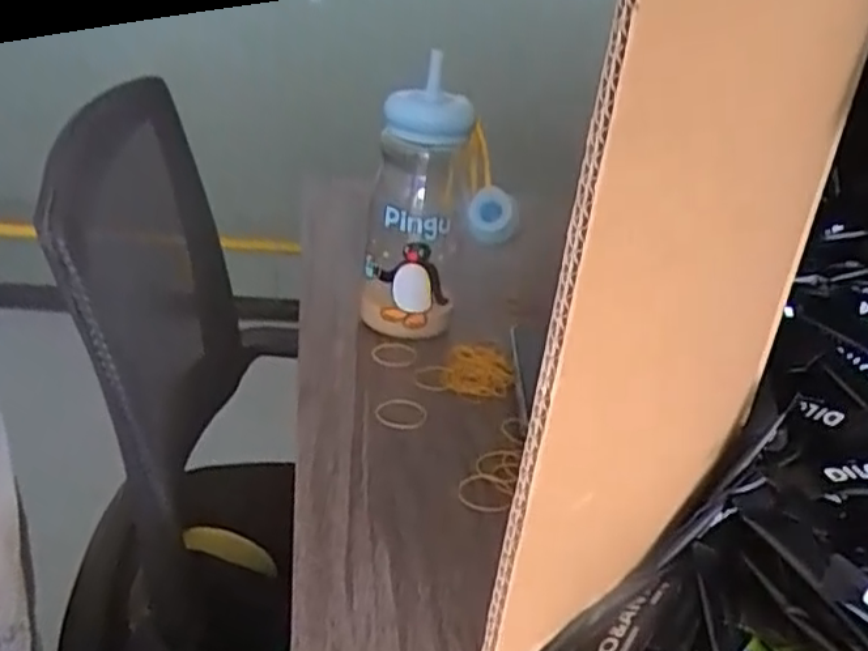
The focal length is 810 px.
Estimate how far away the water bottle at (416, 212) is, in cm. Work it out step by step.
Endpoints: (436, 49), (401, 338)
Real span: about 22.7 cm
Span in pixels = sqrt((436 - 401)^2 + (338 - 49)^2) = 291 px
Depth = focal length * real span / span in pixels = 810 * 22.7 / 291 = 63.2 cm
